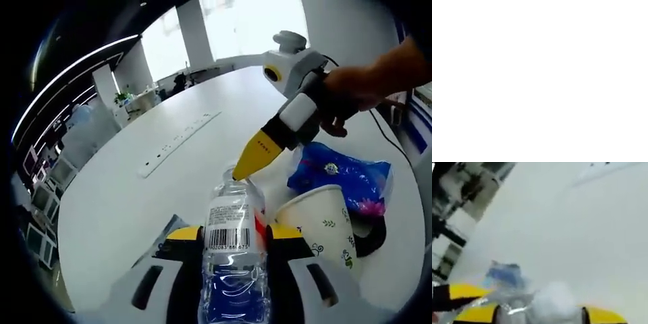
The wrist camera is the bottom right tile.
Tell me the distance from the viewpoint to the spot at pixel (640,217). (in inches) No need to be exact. 6 in
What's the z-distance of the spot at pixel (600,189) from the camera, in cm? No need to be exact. 21 cm
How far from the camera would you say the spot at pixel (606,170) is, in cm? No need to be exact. 22 cm
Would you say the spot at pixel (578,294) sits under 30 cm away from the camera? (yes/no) yes
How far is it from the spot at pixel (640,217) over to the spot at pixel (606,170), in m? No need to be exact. 0.11 m
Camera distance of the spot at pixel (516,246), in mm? 292 mm
